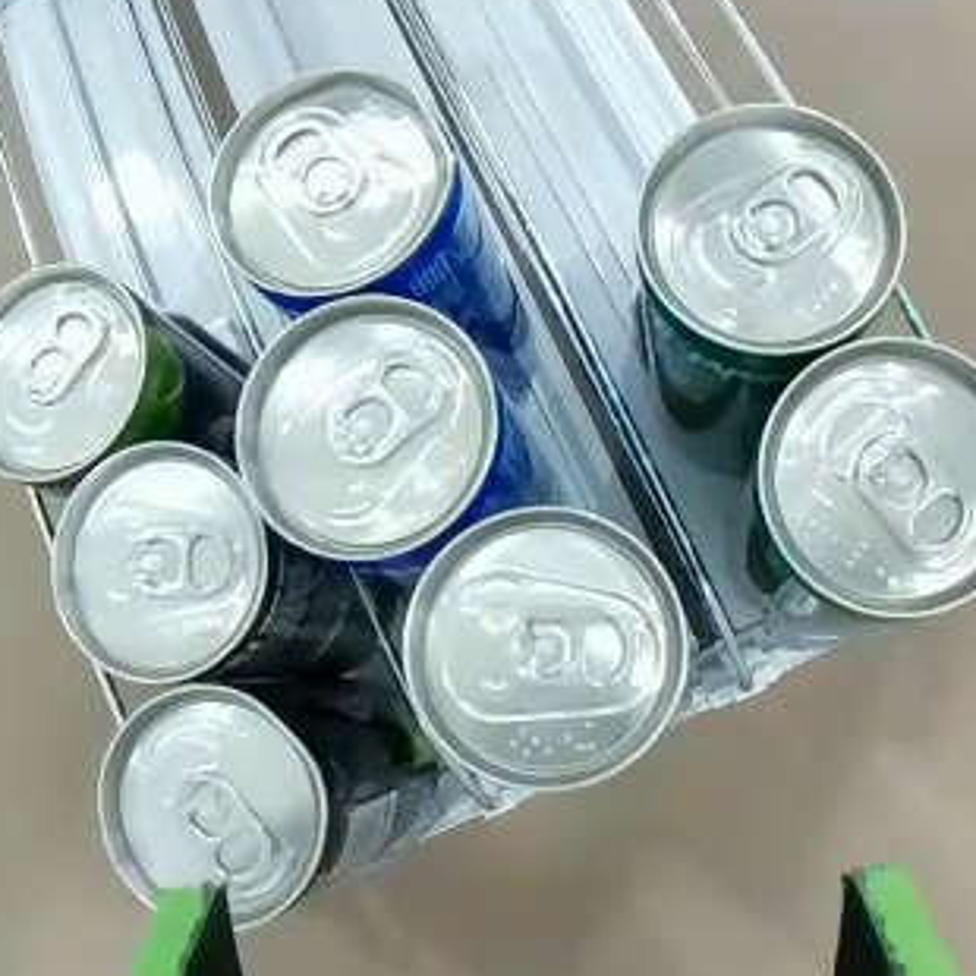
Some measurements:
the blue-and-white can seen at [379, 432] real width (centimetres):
5
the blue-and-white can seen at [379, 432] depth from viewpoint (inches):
8
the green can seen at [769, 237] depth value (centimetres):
21
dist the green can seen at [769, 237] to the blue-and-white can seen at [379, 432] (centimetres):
8
